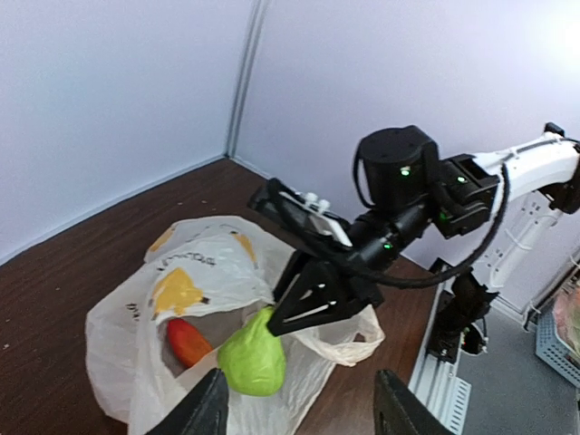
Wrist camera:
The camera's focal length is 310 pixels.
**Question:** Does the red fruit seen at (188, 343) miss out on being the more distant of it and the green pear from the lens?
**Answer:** no

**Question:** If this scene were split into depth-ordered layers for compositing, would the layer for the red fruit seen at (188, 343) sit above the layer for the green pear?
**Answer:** no

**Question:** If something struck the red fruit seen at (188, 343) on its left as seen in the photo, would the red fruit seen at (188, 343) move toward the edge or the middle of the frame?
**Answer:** the middle

